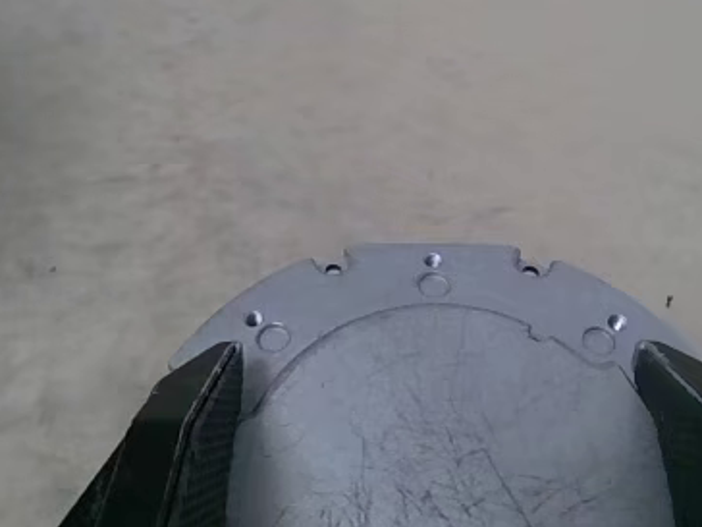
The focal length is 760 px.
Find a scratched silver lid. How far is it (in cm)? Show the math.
Position in the image: (452, 518)
Edges: (229, 501), (662, 473)
Size in the image = √((662 − 229)² + (501 − 473)²) = 434 px
Actual size ≈ 5.3 cm
Distance from the camera = focal length × actual size / size in the image = 760 × 5.3 / 434 = 9.3 cm
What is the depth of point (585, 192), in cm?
15.2
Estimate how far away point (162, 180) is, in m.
0.15
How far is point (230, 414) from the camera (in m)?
0.10
